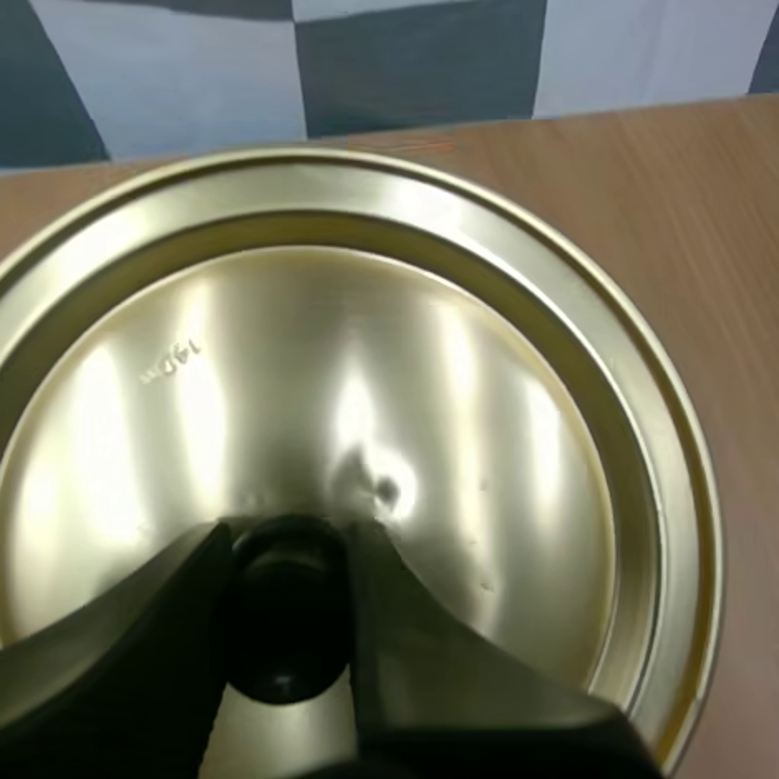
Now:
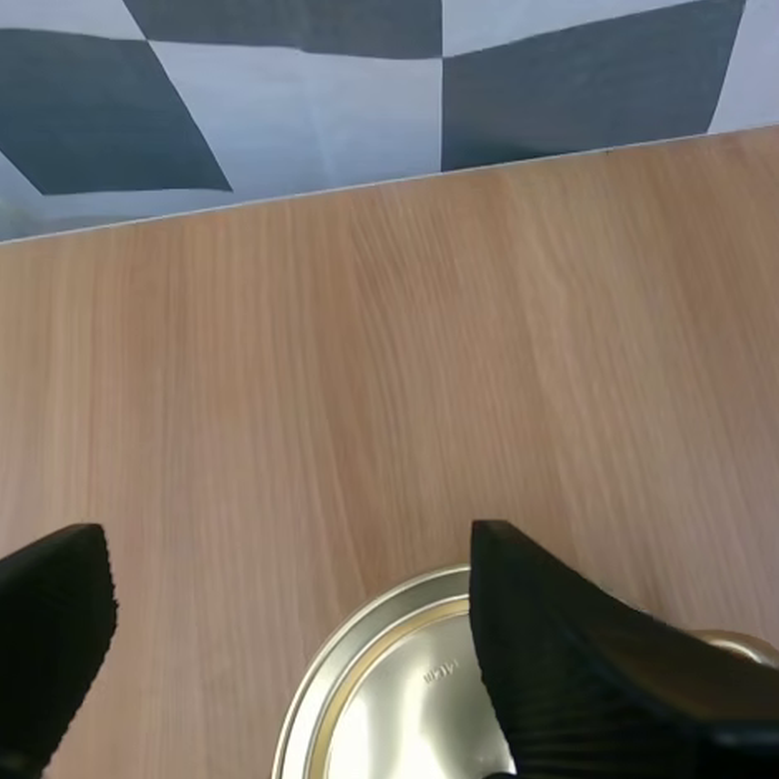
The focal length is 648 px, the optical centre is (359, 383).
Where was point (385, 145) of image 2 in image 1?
[252, 113]
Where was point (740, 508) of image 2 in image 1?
hidden
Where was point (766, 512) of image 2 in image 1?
hidden
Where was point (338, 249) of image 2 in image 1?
hidden
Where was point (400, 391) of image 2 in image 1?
hidden
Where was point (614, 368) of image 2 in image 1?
hidden
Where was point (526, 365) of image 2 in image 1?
hidden
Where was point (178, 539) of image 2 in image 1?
hidden
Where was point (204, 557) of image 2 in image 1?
hidden
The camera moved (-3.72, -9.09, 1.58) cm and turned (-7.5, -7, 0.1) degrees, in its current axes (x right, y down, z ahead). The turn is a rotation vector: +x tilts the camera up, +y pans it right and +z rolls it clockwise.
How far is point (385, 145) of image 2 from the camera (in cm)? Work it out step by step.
In image 1: (252, 113)
Lens distortion: small
Without the rotation = (252, 113) rotated by (7.5, 7, -0.1) degrees = (327, 12)
Parallax in y = 12 - 145 = -133 px
Pixels from centre = 12 - 383 = -371 px
Depth = (focal length * move down - pixels from centre * move ahead) / parallax = (648 * (-9.09) - (-371) * 1.58) / (-133) = (-5890.32 - (-586.18)) / (-133) = -5304.14 / (-133) = 39.9 cm
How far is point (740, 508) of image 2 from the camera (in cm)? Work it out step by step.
In image 1: hidden, so can't triangulate
Estimated depth ~ 31.3 cm
